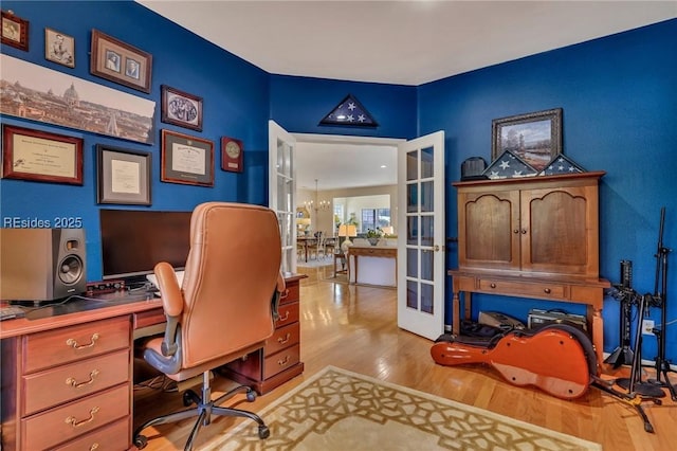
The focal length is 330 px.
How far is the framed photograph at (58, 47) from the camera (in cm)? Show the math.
Edges: (45, 28), (74, 67)
Actual size ~ 27.5 cm
Size in pixels = sqrt((74 - 45)**2 + (67 - 28)**2) = 49 px
Depth = focal length * actual size / size in pixels = 330 * 27.5 / 49 = 185.2 cm
